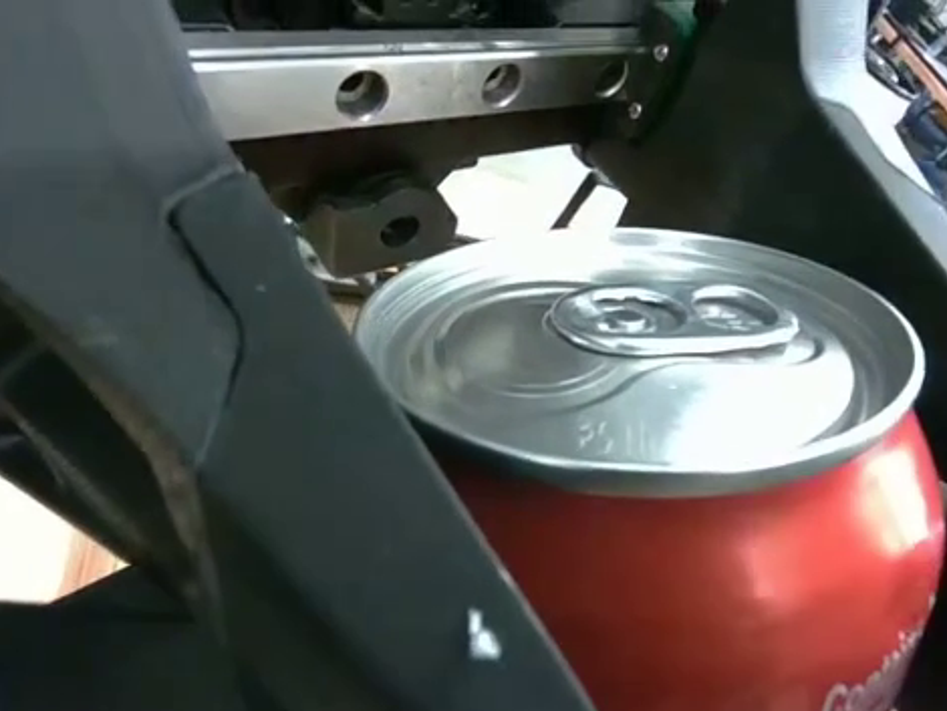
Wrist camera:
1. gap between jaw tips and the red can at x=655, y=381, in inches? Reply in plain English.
1.7 inches in a straight line.
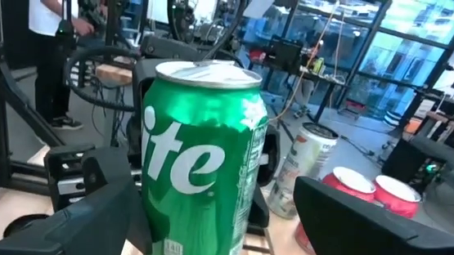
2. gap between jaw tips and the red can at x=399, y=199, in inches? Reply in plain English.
13.7 inches in a straight line.
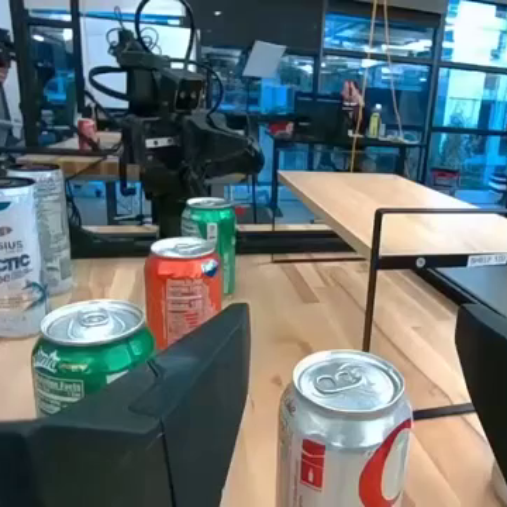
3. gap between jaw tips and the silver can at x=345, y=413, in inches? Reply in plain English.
3.9 inches in a straight line.
